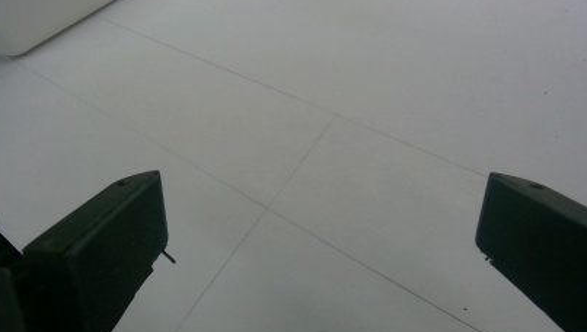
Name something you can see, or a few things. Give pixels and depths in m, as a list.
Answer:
- bin (41,16): 0.308 m

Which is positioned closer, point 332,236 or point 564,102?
point 332,236

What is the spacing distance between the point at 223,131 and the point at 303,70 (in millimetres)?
90

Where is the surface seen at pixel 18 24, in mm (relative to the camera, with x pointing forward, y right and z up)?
(297, -262, 135)

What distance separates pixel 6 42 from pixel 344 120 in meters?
0.330

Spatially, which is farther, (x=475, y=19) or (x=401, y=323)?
(x=475, y=19)

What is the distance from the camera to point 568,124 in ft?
0.739

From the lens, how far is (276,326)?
0.554 feet

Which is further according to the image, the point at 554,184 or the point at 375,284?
the point at 554,184

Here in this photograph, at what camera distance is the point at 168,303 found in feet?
0.588

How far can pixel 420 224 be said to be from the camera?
0.635 ft

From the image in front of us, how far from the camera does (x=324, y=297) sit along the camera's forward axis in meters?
0.175

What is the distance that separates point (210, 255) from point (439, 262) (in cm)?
13.4

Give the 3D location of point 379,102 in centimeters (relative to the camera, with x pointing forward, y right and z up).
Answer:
(24.9, 6.7, 5.0)

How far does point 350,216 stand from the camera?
200 millimetres

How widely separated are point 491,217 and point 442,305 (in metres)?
0.104

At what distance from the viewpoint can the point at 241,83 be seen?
0.272 meters

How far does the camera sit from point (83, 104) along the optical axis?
0.896ft
